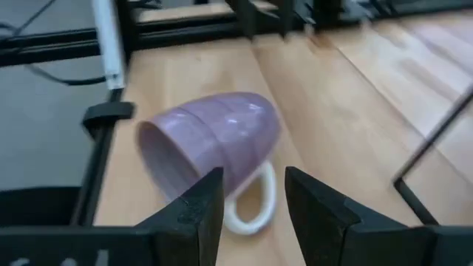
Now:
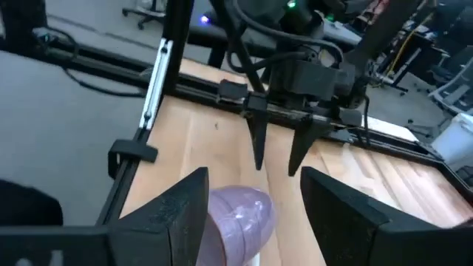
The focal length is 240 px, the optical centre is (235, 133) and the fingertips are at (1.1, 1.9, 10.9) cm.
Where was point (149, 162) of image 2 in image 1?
[126, 119]
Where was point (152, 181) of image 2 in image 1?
[134, 134]
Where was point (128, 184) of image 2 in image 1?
[108, 146]
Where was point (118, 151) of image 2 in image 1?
[92, 118]
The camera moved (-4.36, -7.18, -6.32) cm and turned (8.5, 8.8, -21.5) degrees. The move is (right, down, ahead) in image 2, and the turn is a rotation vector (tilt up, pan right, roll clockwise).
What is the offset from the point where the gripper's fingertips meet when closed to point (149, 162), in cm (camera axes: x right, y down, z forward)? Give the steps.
Match in image 1: (126, 119)
Lens distortion: small
Corrected for the turn = (126, 119) rotated by (-8.5, -8.8, 21.5) degrees = (87, 105)
Disparity in x = 87 - 149 = -62 px
Pixels from centre = 87 - 235 = -148 px
Depth = (focal length * move right - pixels from centre * move ahead) / disparity = (240 * (-4.36) - (-148) * (-6.32)) / (-62) = (-1046.4 - 935.36) / (-62) = -1981.76 / (-62) = 32.0 cm
Right of the camera = (x - centre x) * depth / focal length = (149 - 235) * 32.0 / 240 = -11.5 cm
Down from the camera = (y - centre y) * depth / focal length = (162 - 133) * 32.0 / 240 = 3.9 cm
Offset = (right, down, depth) - fingertips = (-11.5, 3.9, 32.0) - (1.1, 1.9, 10.9) = (-12.6, 2.0, 21.1) cm
Would closing now pinch that exact spot? no
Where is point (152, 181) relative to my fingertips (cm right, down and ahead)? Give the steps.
Match in image 1: (134, 134)
Lens distortion: small
Corrected for the turn = (134, 134) rotated by (-8.5, -8.8, 21.5) degrees = (89, 123)
Disparity in x = 89 - 152 = -63 px
Pixels from centre = 89 - 235 = -146 px
Depth = (focal length * move right - pixels from centre * move ahead) / disparity = (240 * (-4.36) - (-146) * (-6.32)) / (-63) = (-1046.4 - 922.72) / (-63) = -1969.12 / (-63) = 31.3 cm
Right of the camera = (x - centre x) * depth / focal length = (152 - 235) * 31.3 / 240 = -10.8 cm
Down from the camera = (y - centre y) * depth / focal length = (181 - 133) * 31.3 / 240 = 6.3 cm
Offset = (right, down, depth) - fingertips = (-10.8, 6.3, 31.3) - (1.1, 1.9, 10.9) = (-11.9, 4.4, 20.4) cm
Would closing now pinch that exact spot? no
